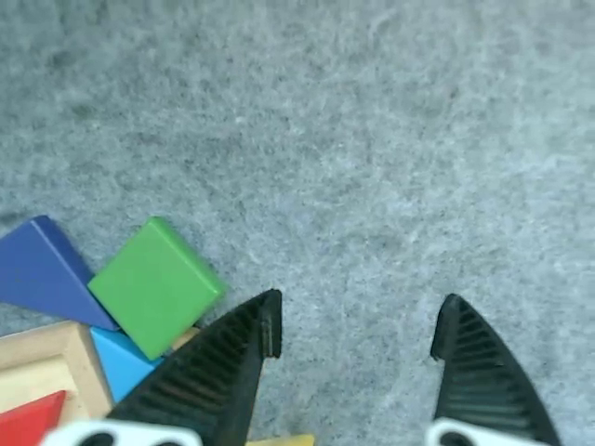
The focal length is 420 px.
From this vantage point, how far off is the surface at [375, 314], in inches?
5.9 inches

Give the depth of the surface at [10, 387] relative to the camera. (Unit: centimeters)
15.6 centimeters

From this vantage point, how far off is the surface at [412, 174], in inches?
5.4 inches

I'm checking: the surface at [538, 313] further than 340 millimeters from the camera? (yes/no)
no

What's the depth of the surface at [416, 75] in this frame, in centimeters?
13.1 centimeters

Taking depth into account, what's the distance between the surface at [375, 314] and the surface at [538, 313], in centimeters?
5.6 centimeters

